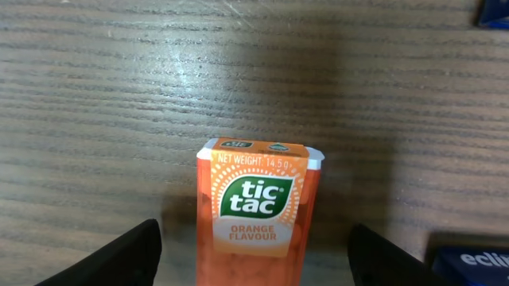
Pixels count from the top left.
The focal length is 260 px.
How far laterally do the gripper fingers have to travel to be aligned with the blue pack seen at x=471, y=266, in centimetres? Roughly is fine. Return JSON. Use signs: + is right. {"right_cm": 7}
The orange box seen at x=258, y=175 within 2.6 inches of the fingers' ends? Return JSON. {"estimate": true}
